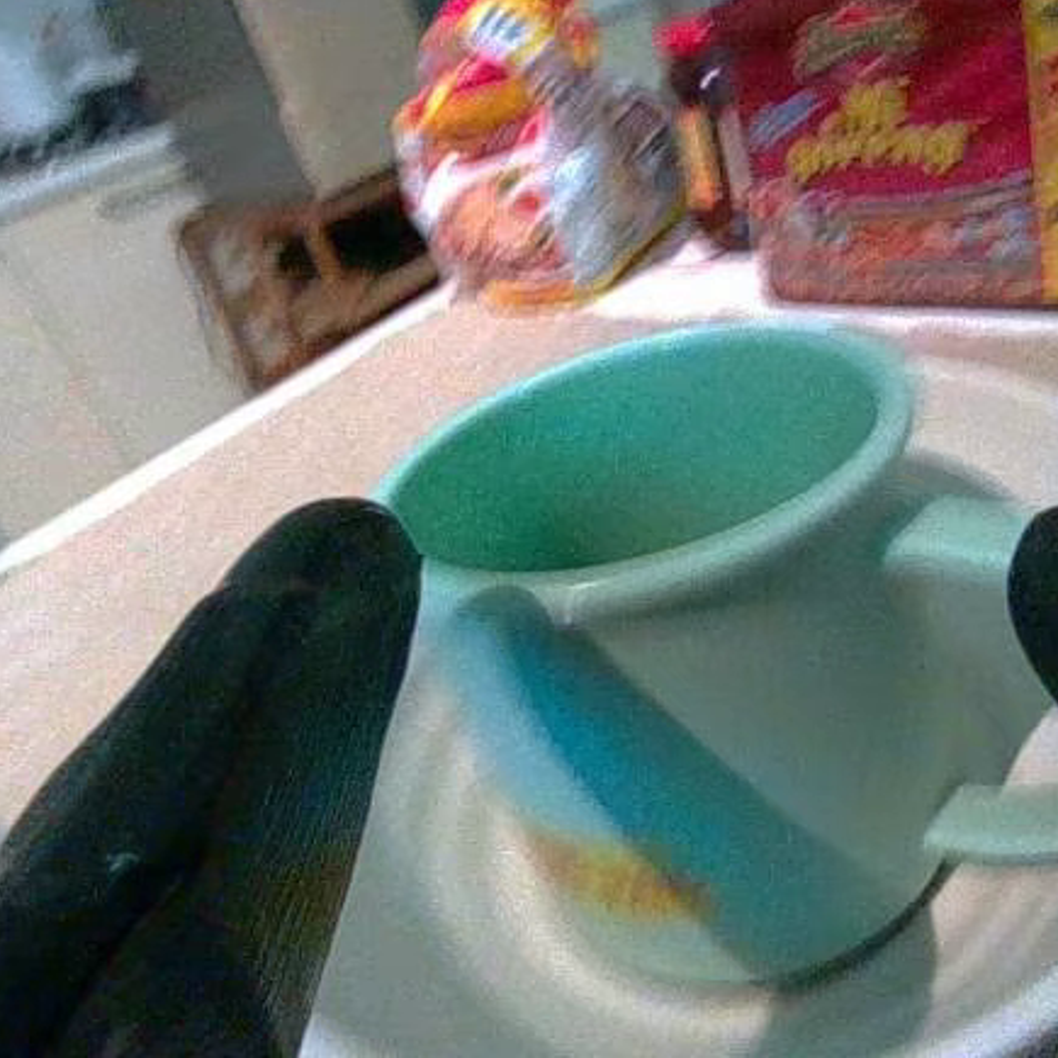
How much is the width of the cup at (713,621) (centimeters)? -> ~7.9 cm
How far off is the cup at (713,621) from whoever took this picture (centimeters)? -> ~11.2 cm
